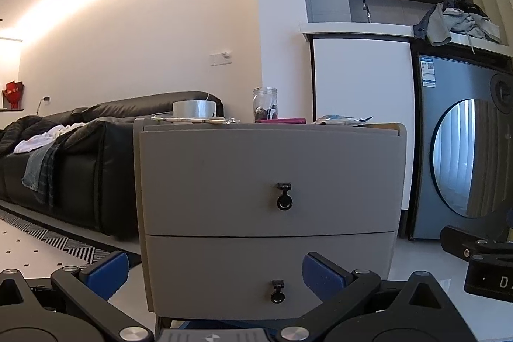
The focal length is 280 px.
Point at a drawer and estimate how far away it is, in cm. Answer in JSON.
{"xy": [205, 181], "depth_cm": 38.2}
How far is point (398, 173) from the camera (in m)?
0.361
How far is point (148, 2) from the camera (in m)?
2.009
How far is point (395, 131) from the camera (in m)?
0.370
